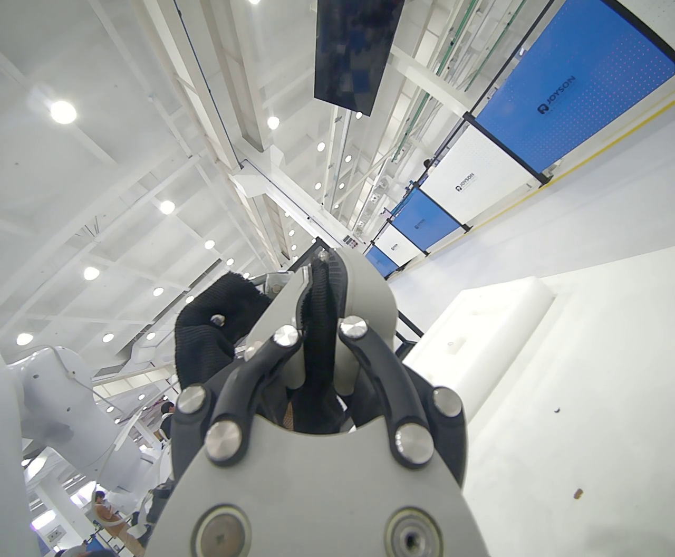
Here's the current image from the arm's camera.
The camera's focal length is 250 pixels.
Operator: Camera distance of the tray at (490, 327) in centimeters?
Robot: 40 cm.
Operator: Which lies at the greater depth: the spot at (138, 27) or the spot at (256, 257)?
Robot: The spot at (256, 257).
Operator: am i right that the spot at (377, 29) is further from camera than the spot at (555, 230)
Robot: Yes.
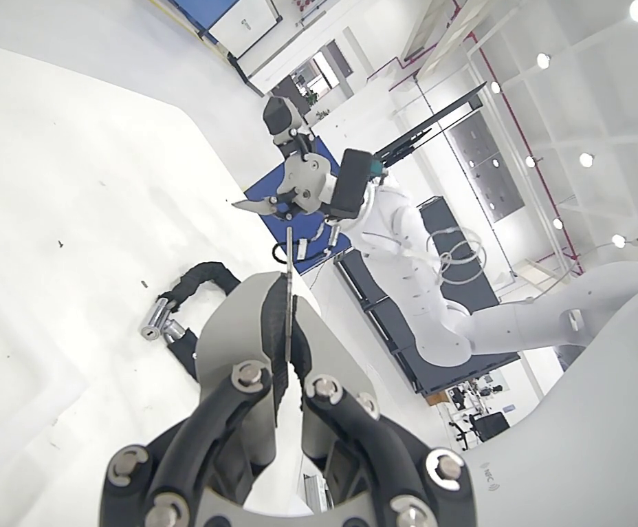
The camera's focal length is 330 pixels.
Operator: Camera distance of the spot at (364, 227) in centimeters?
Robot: 50 cm.
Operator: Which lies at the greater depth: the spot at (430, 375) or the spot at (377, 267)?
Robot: The spot at (430, 375).
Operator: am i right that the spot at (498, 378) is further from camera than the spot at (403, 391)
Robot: Yes.
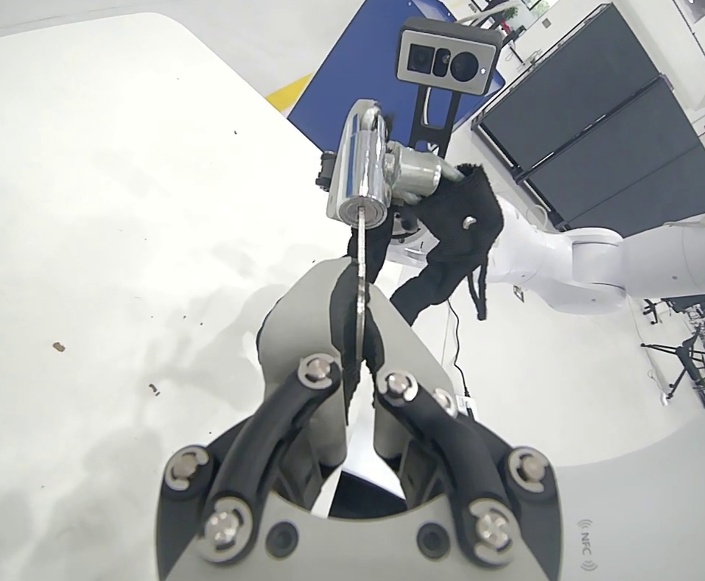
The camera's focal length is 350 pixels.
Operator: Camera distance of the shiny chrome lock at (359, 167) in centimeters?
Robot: 14 cm.
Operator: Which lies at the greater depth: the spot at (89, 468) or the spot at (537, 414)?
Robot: The spot at (537, 414).
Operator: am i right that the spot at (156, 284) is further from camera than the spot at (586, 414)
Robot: No.
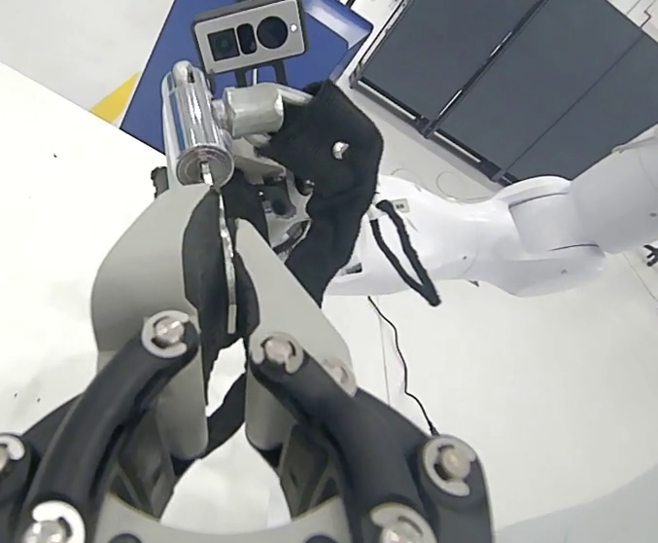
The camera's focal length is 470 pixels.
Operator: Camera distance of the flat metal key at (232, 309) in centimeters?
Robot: 12 cm.
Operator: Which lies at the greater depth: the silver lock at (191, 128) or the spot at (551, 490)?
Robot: The spot at (551, 490).
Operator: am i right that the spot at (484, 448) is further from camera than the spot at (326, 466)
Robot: Yes.
